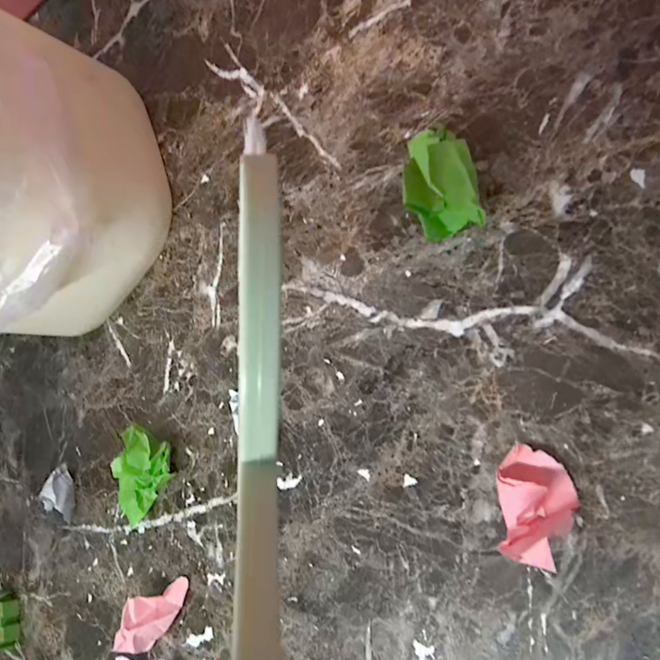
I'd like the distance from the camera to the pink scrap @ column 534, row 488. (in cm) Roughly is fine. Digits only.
27
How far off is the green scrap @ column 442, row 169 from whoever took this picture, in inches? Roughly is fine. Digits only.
11
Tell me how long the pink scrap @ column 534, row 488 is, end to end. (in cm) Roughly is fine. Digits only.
5
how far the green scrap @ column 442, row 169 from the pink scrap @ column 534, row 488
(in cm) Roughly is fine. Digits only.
14
